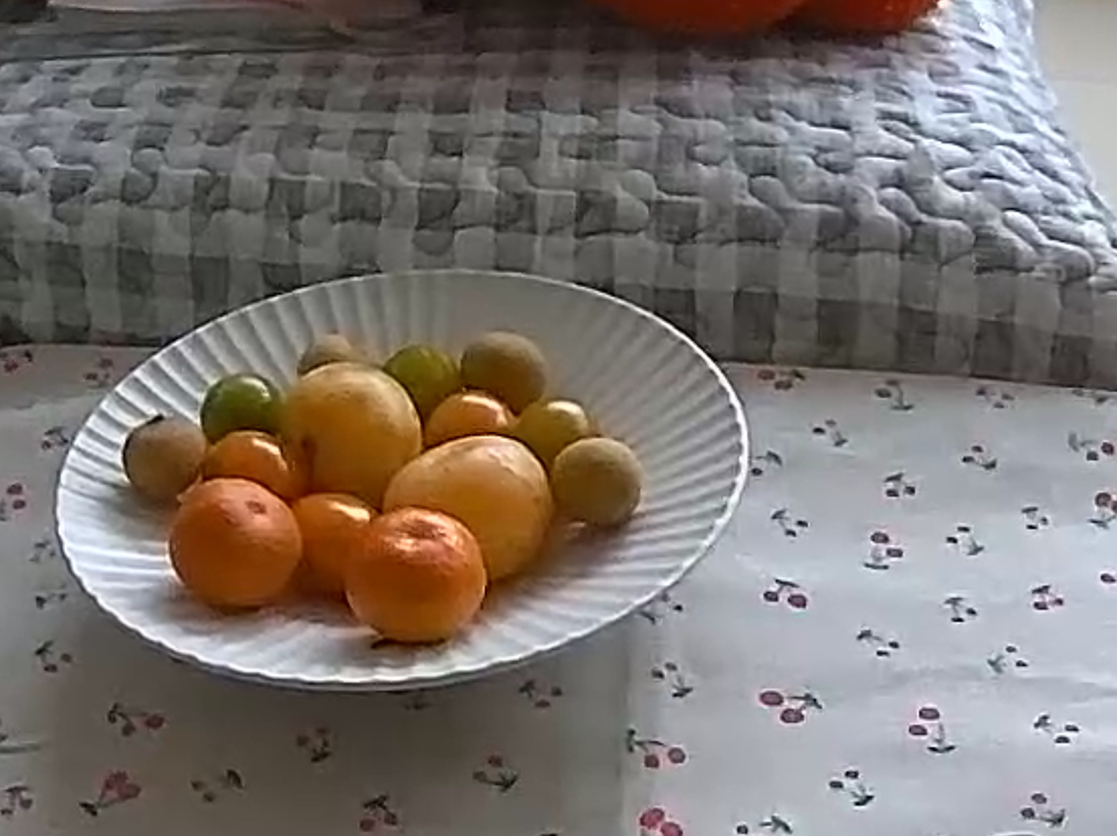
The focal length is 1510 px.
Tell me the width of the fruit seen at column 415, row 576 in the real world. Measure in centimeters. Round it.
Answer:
4 cm.
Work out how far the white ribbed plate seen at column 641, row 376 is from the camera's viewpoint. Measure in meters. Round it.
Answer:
0.50 m.
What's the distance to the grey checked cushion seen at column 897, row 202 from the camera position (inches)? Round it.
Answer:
22 in.
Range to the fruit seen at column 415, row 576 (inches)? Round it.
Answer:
16 in.
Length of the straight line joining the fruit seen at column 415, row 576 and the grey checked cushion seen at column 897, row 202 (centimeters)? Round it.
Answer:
27 cm.
